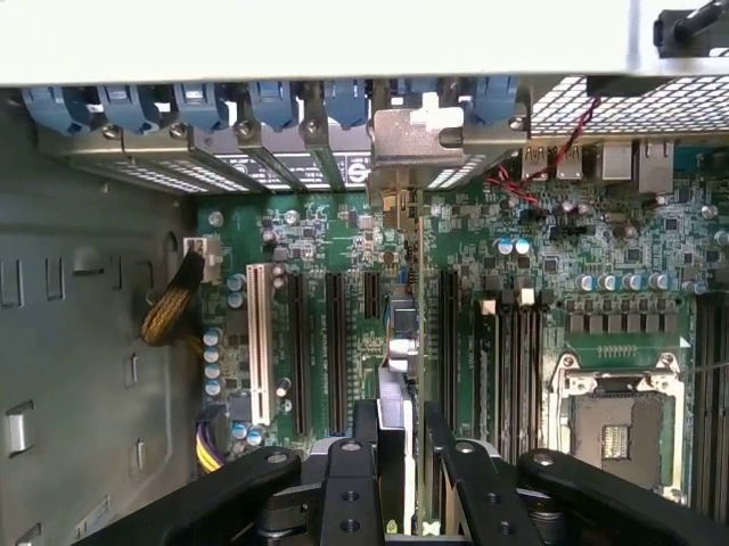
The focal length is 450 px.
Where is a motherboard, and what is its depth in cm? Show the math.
Location: (558, 304)
Opposite edges: (206, 348), (705, 330)
Span in pixels = sqrt((705 - 206)^2 + (348 - 330)^2) = 499 px
Actual span ≈ 27.2 cm
Distance = focal length * actual span / span in pixels = 450 * 27.2 / 499 = 24.5 cm
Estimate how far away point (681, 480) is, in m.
0.251
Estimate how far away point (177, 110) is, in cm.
13.2
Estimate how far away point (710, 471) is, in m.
0.251
